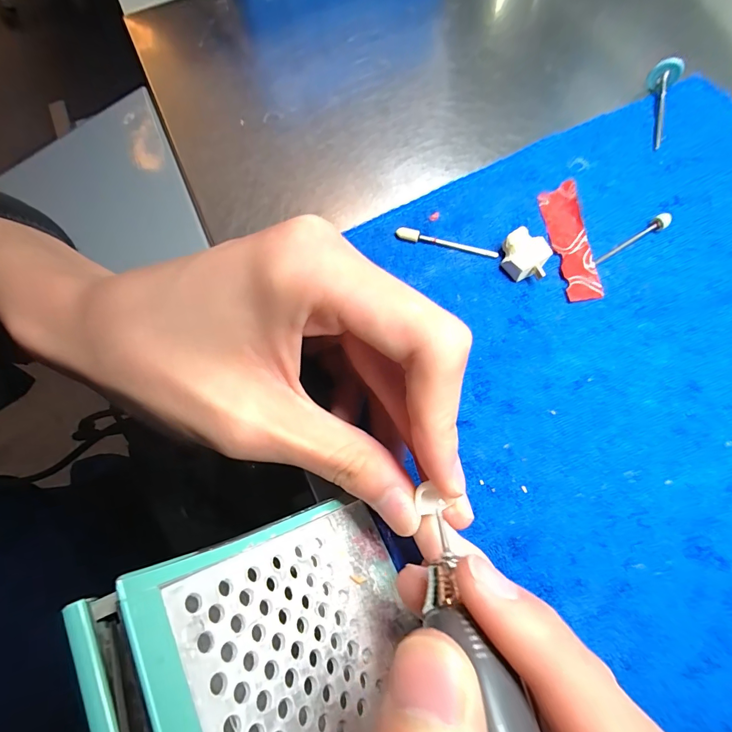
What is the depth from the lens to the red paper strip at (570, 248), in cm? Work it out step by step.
Edges: (561, 183), (591, 300)
Real span across the view ≈ 5.5 cm
Apparent span = √((591 − 561)² + (300 − 183)²) = 121 px
Focal length ≈ 390 px
Distance from the camera = focal length × real span ÷ apparent span = 390 × 5.5 ÷ 121 = 17.7 cm
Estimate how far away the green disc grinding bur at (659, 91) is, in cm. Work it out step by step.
Edges: (682, 59), (653, 150)
Real span across the view ≈ 4.8 cm
Apparent span = √((682 − 653)² + (150 − 59)²) = 96 px
Distance from the camera = focal length × real span ÷ apparent span = 390 × 4.8 ÷ 96 = 19.5 cm
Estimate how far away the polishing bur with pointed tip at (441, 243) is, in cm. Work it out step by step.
Edges: (394, 231), (498, 257)
Real span across the view ≈ 5.0 cm
Apparent span = √((498 − 394)² + (257 − 231)²) = 107 px
Distance from the camera = focal length × real span ÷ apparent span = 390 × 5.0 ÷ 107 = 18.2 cm
